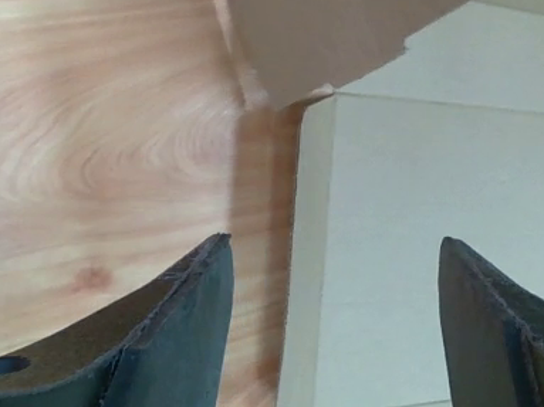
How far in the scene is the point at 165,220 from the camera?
30.4 centimetres

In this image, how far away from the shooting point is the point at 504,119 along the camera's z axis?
35.9cm

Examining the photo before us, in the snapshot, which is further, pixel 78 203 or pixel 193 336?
pixel 78 203

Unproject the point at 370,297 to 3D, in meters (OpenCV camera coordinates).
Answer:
(0.057, 0.053, 0.351)

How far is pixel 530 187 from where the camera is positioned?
373 millimetres

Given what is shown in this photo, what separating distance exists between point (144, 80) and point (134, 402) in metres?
0.231

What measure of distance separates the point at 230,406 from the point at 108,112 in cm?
16.3

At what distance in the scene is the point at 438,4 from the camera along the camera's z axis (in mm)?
157

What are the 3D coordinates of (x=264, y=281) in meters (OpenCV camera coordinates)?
(-0.003, 0.041, 0.327)

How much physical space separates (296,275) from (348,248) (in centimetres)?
3.4

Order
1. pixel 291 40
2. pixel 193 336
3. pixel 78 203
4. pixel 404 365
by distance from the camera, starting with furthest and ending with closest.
pixel 404 365 > pixel 78 203 > pixel 291 40 > pixel 193 336

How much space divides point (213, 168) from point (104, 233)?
0.059 metres

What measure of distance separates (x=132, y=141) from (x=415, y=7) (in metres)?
0.166

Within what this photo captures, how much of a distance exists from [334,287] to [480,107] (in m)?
0.137

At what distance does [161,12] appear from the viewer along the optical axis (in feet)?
0.947

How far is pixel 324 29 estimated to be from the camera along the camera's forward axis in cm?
22.2

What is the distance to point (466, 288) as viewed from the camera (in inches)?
4.44

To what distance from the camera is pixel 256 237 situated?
32.2 cm

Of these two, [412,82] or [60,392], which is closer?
[60,392]

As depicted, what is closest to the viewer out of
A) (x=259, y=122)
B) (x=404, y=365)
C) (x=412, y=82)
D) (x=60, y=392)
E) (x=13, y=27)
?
(x=60, y=392)

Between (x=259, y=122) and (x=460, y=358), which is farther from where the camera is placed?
(x=259, y=122)

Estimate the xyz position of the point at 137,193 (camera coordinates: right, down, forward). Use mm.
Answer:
(-62, -5, 298)

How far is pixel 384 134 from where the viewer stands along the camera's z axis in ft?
1.110
